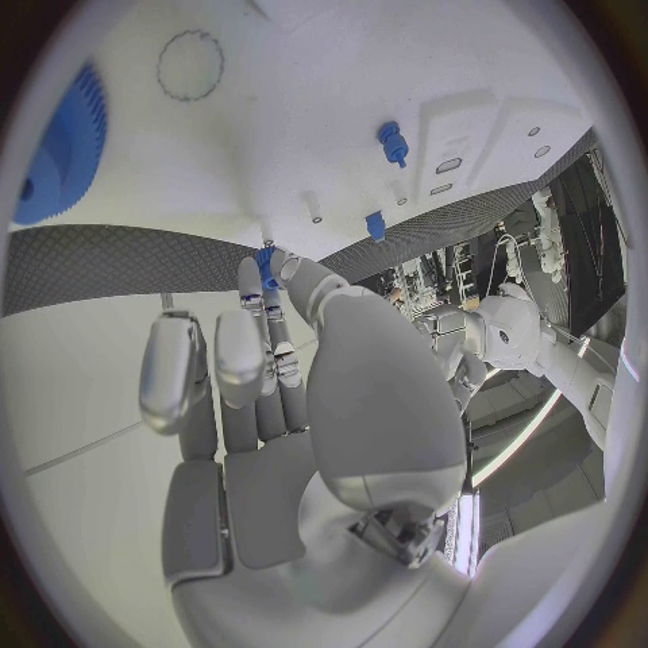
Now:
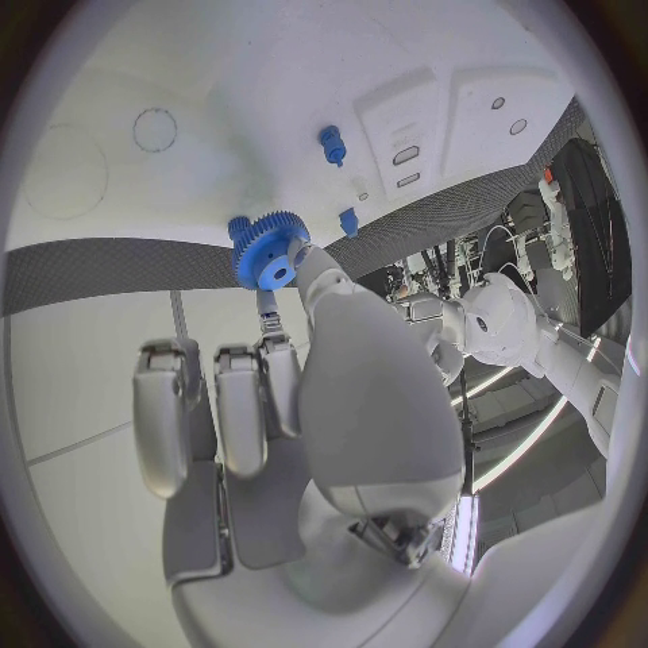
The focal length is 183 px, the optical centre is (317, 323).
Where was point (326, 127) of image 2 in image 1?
[387, 123]
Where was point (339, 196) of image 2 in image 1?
[377, 198]
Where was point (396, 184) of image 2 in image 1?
[430, 191]
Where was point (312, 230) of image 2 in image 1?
[337, 232]
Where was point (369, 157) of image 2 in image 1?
[417, 162]
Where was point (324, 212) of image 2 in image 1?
[355, 214]
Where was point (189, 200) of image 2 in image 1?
[214, 182]
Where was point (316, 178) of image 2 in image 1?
[361, 177]
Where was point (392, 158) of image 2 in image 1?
[436, 166]
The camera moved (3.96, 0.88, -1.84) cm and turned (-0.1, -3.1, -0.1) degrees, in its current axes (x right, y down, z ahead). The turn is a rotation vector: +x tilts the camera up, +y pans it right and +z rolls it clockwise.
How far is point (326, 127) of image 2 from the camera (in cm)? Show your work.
Same point in image 1: (387, 123)
Lens distortion: too large to triangulate
Estimated depth ~ 8.8 cm
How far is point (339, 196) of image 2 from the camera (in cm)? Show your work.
Same point in image 1: (377, 198)
Lens distortion: too large to triangulate
Estimated depth ~ 16.4 cm
